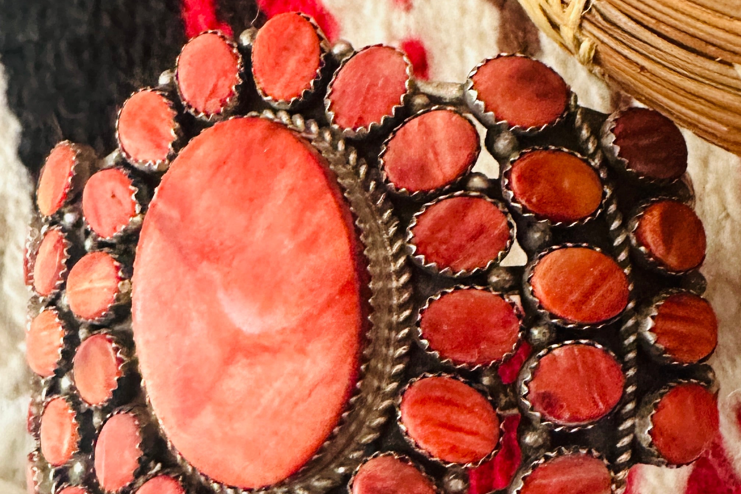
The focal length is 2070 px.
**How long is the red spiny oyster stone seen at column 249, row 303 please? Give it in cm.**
~3.5cm

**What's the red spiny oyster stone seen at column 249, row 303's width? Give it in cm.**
~2.2cm

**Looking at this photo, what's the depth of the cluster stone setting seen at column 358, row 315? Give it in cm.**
~19.4cm

